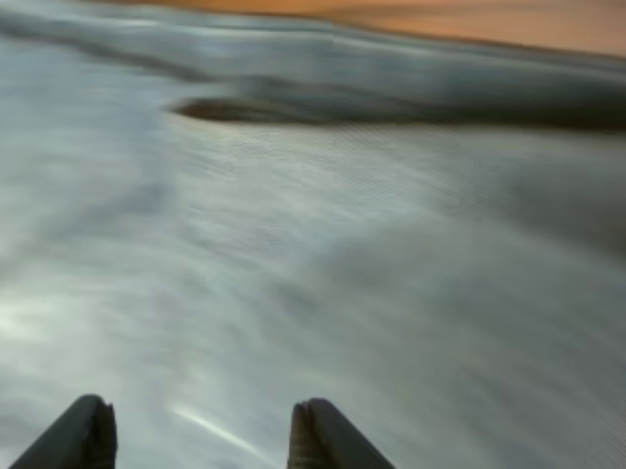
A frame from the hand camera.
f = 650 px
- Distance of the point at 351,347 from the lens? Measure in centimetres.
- 21 centimetres or so.
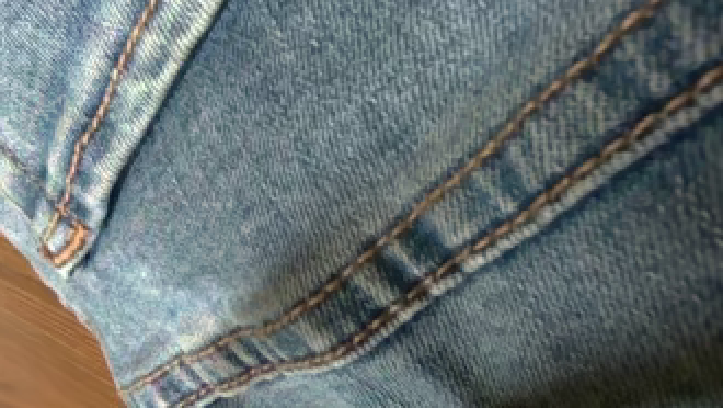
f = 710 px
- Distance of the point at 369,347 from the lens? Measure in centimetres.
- 9 centimetres or so.
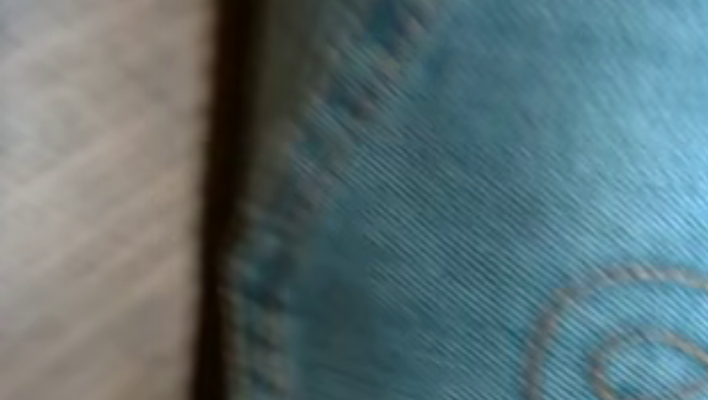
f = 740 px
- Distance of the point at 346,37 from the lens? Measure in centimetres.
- 9 centimetres or so.
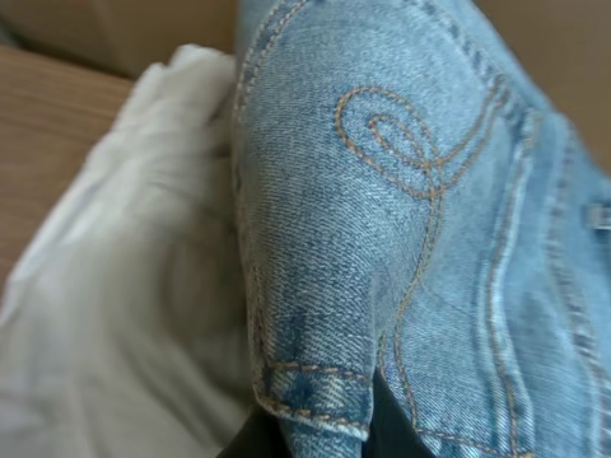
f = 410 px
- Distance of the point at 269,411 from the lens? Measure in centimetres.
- 7 centimetres or so.
